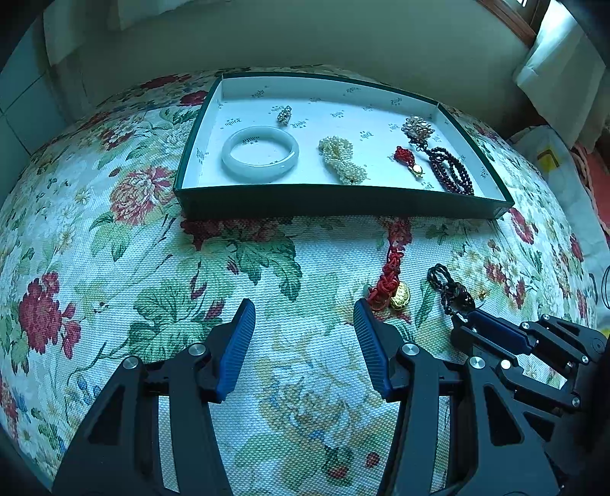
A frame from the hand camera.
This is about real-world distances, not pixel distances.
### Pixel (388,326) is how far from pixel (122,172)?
~25.7 centimetres

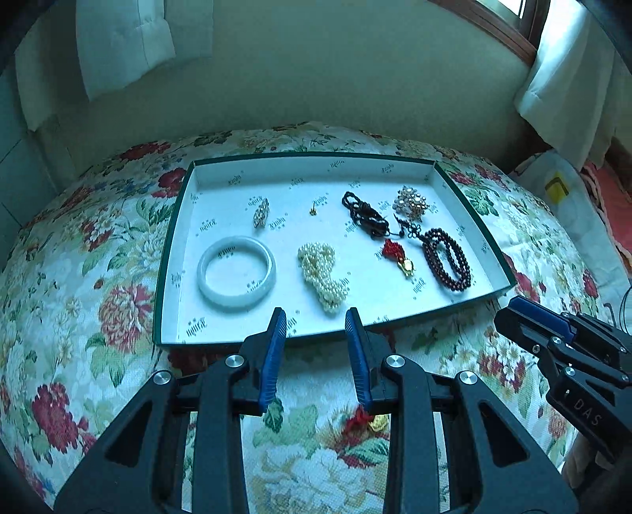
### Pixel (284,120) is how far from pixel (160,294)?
~43.2 centimetres

